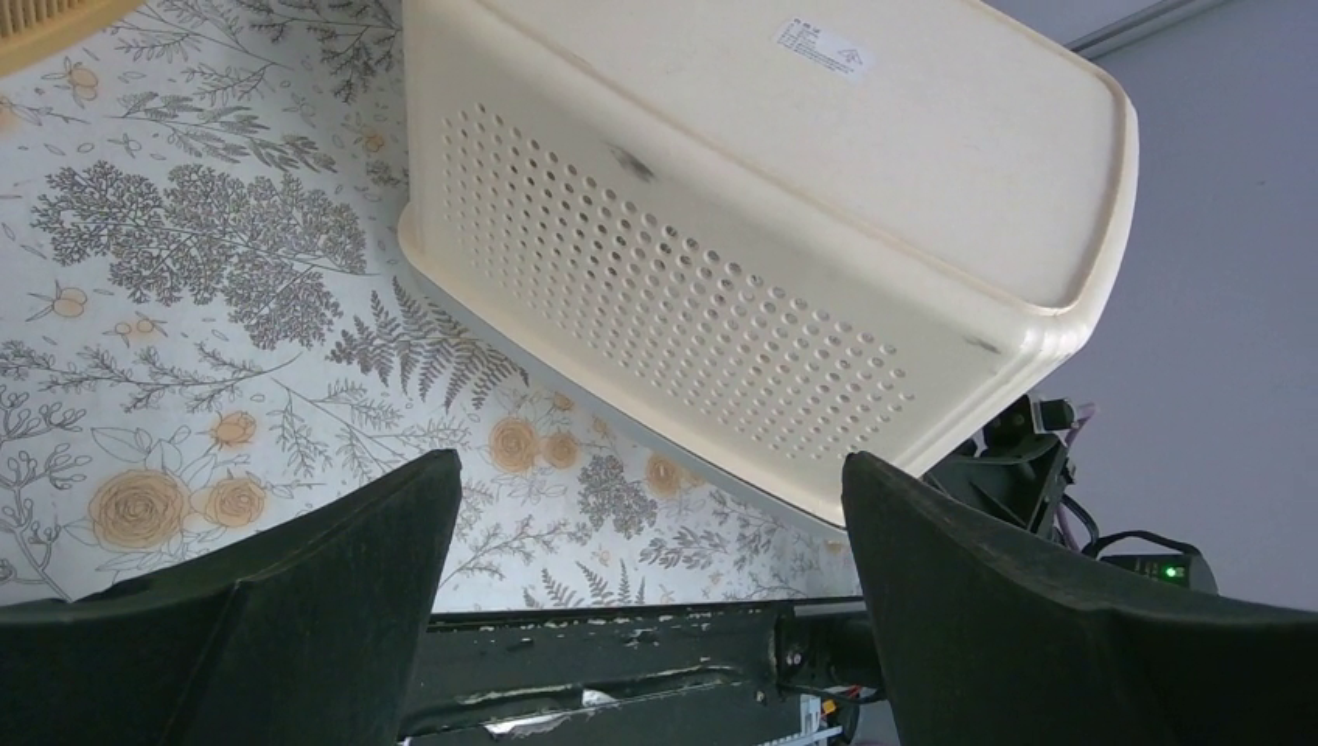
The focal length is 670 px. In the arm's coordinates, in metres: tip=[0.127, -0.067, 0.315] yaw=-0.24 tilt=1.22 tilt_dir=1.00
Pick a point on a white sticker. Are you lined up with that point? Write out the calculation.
White sticker: at (802, 38)
Spot straight below the gripper: (293, 504)
Error right in the picture: about 0.132 m
Error up in the picture: about 0.211 m
Picture right, in the arm's axes = (cos(yaw), sin(yaw)) = (cos(-0.24), sin(-0.24)) = (0.971, -0.238)
Picture up, in the arm's axes = (-sin(yaw), cos(yaw)) = (0.238, 0.971)
Move = error right * picture right + error up * picture up = 0.132 * (0.971, -0.238) + 0.211 * (0.238, 0.971) = (0.178, 0.173) m
Goal = tip + move = (0.127, -0.067) + (0.178, 0.173) = (0.305, 0.106) m
Distance to move = sqrt(0.178^2 + 0.173^2) = 0.248 m
Lined up (within 0.02 m)? 0.248 >= 0.02, so no
